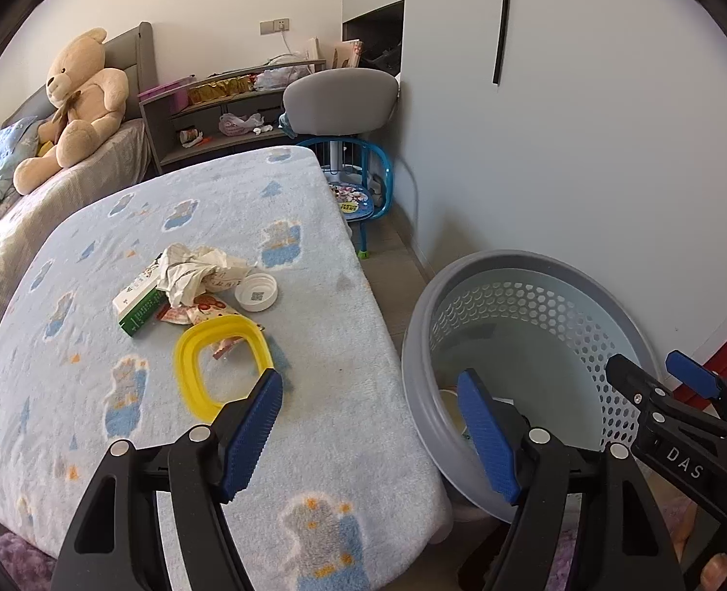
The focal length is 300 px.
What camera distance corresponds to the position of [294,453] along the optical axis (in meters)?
0.174

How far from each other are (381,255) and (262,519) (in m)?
0.915

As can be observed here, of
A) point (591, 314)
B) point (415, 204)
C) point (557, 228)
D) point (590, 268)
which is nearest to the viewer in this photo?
point (591, 314)

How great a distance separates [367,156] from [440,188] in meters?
0.365

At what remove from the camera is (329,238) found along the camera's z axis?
0.329 m

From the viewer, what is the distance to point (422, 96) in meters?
0.682

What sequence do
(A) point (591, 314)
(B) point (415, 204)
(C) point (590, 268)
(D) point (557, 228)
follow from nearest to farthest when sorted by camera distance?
1. (A) point (591, 314)
2. (C) point (590, 268)
3. (D) point (557, 228)
4. (B) point (415, 204)

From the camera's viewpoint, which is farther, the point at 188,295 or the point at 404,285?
the point at 404,285

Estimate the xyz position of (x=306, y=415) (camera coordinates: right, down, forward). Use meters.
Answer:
(-0.040, 0.083, 0.193)

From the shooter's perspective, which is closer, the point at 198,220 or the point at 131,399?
the point at 131,399

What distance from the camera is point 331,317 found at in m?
0.254

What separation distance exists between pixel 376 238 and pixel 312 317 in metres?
0.846

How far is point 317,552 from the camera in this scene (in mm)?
128

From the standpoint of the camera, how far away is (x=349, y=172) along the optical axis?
42.93 inches

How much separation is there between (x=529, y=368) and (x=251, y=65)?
1.901m

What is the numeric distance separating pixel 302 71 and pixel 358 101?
770 millimetres

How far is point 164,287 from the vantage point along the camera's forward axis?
217 millimetres

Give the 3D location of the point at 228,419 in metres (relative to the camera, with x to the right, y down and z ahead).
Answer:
(-0.042, 0.038, 0.079)

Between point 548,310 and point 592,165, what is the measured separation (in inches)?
8.36

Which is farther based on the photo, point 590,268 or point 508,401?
point 508,401

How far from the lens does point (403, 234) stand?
1.065 metres

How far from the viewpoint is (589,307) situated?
26.7 centimetres

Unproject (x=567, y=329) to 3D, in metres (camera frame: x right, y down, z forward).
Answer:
(0.247, 0.040, 0.299)
